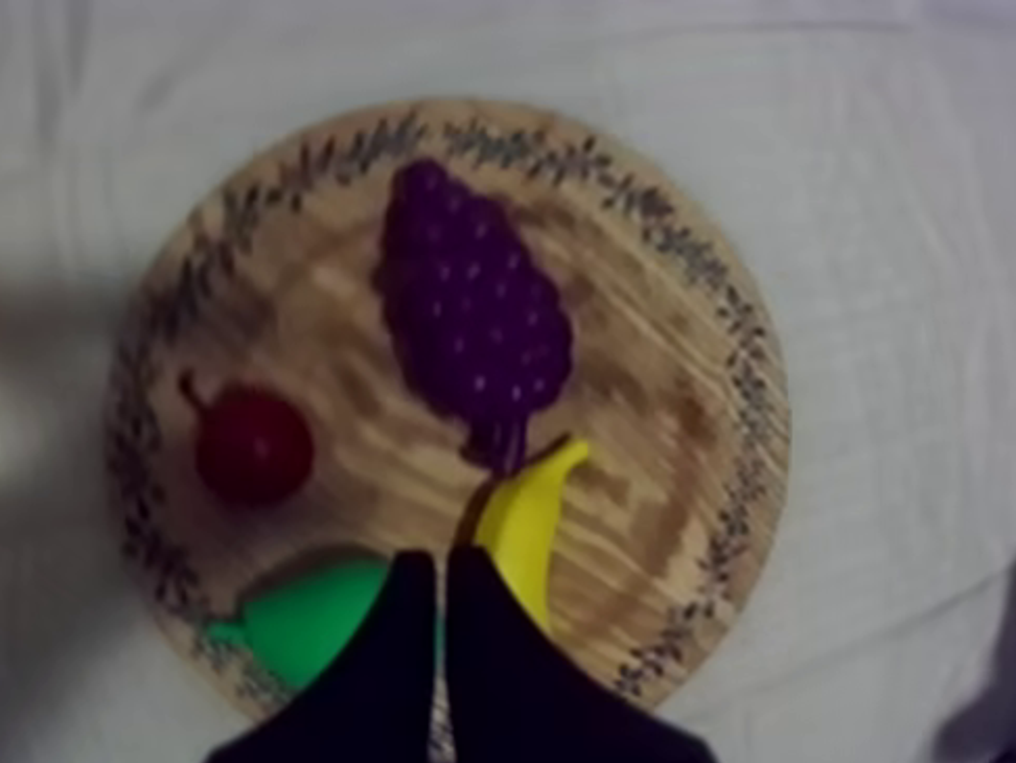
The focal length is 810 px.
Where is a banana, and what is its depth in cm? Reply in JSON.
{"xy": [519, 517], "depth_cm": 34.3}
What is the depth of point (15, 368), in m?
0.348
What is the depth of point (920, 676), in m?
0.402
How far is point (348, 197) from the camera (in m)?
0.359
